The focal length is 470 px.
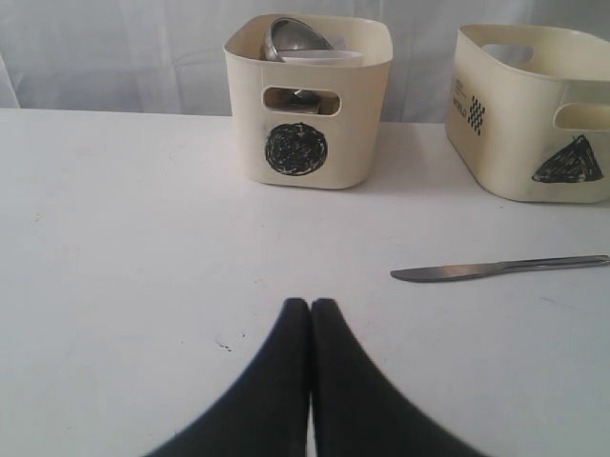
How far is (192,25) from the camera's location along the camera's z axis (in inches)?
33.20

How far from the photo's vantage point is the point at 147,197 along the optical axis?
1.885 ft

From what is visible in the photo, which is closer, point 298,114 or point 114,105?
point 298,114

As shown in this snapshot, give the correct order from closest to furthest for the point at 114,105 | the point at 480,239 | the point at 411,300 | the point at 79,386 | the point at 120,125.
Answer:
the point at 79,386 → the point at 411,300 → the point at 480,239 → the point at 120,125 → the point at 114,105

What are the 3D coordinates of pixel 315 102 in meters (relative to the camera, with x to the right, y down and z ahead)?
(0.016, -0.132, 0.587)

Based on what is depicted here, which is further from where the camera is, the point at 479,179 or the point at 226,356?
the point at 479,179

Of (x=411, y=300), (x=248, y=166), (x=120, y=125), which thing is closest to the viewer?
(x=411, y=300)

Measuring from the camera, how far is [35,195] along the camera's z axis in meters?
0.572

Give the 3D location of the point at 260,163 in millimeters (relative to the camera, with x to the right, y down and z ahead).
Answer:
(-54, -56, 595)

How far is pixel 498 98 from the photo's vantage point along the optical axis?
57.6 cm

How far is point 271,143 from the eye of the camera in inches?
22.74

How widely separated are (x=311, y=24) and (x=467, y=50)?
0.804ft

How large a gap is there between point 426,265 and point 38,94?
2.719ft

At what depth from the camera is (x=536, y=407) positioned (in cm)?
32.6

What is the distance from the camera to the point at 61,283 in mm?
432

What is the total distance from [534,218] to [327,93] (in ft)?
0.930

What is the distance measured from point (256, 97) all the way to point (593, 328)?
41.0 centimetres

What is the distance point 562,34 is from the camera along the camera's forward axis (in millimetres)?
719

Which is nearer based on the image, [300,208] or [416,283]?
[416,283]

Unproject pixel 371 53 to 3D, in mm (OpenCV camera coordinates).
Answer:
(104, -236, 721)

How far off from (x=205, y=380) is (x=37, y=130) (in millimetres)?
584

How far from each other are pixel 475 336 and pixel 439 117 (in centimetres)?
57.9

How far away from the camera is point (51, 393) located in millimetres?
328
